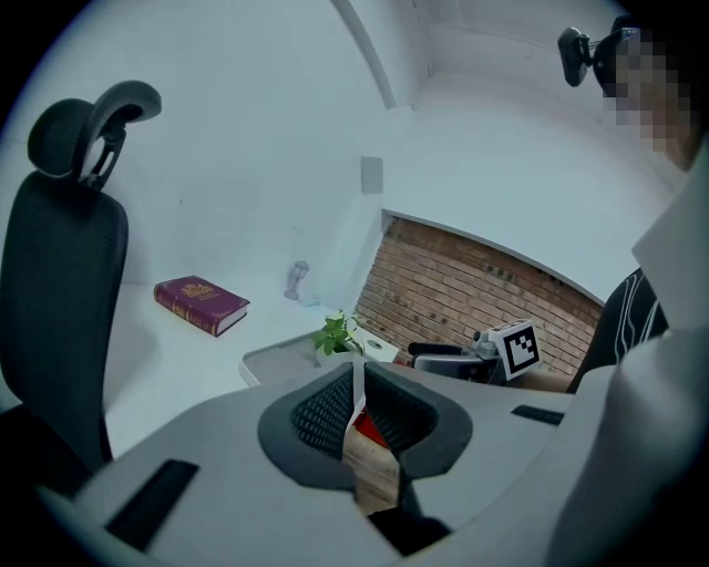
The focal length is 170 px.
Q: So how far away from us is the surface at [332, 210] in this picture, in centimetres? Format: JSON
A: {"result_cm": 83.7}
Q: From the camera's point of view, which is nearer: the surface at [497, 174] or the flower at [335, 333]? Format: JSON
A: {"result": "flower at [335, 333]"}
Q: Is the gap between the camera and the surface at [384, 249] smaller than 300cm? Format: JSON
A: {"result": true}
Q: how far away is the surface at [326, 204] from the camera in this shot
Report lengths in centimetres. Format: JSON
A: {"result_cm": 78.1}
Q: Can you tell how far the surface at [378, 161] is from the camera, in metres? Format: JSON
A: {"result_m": 0.805}
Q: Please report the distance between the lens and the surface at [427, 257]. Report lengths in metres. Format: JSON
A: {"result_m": 1.003}
